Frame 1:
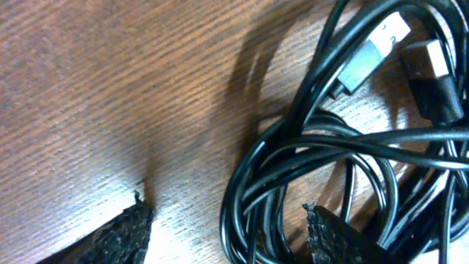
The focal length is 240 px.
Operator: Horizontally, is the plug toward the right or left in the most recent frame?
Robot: Right
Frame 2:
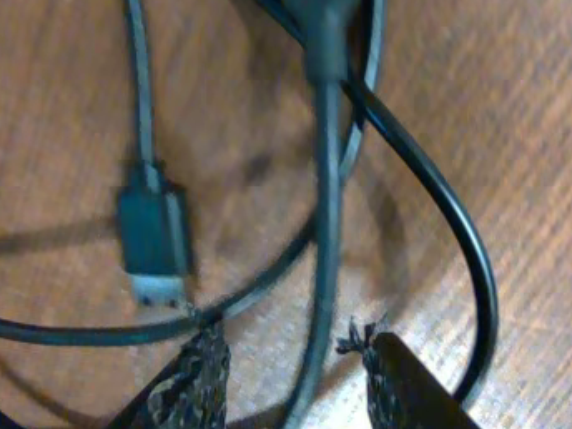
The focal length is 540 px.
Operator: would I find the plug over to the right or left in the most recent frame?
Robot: Left
